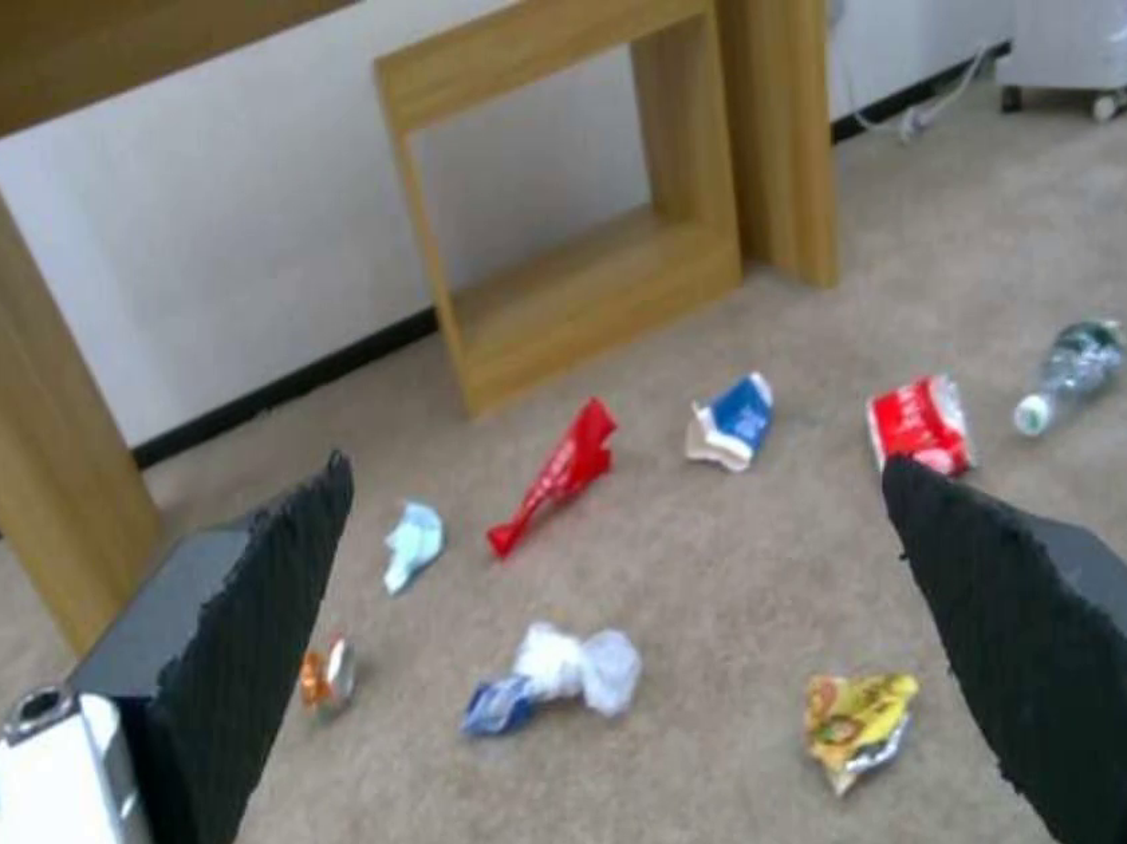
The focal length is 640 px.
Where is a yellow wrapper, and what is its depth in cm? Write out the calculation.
Location: (862, 721)
Endpoints: (806, 735), (903, 735)
Span in the image = 903 - 806 = 97 px
Physical span ≈ 7.7 cm
Distance from the camera = focal length × physical span / span in the image = 640 × 7.7 / 97 = 50.8 cm
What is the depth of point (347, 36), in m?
1.392
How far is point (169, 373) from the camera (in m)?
1.473
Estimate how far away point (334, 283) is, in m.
1.520
